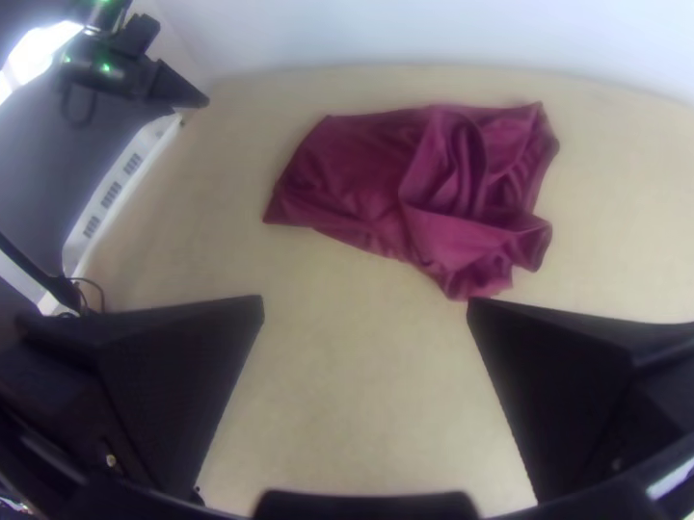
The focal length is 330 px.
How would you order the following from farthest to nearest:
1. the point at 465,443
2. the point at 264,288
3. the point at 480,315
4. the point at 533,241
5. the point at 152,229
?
the point at 152,229, the point at 264,288, the point at 533,241, the point at 465,443, the point at 480,315

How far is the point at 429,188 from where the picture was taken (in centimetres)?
32.2

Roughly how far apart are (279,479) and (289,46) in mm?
874

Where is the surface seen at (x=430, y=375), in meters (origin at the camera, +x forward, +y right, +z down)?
(0.277, 0.072, 0.104)

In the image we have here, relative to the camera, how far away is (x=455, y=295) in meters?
0.29

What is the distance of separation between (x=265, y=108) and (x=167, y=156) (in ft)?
0.98

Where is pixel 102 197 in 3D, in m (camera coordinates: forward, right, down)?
(0.931, -0.878, -0.189)

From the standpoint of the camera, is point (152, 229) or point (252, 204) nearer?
point (252, 204)

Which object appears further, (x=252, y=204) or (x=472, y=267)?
(x=252, y=204)

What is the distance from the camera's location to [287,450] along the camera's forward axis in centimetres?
29.0

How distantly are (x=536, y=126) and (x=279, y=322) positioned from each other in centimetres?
38.0

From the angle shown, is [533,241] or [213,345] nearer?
[213,345]

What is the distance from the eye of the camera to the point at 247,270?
1.373ft

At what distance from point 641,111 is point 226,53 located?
3.484 feet

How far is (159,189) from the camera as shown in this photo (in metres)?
0.63

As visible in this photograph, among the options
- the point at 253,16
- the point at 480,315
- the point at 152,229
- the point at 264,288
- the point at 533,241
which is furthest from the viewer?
the point at 253,16

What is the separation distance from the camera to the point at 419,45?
548mm

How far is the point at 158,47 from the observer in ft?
3.13

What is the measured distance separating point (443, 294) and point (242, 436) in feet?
0.86

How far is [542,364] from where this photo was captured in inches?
2.57

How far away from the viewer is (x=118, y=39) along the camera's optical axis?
0.24 meters

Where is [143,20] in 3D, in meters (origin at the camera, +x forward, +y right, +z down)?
(0.254, -0.247, -0.266)

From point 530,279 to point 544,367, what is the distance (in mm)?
246
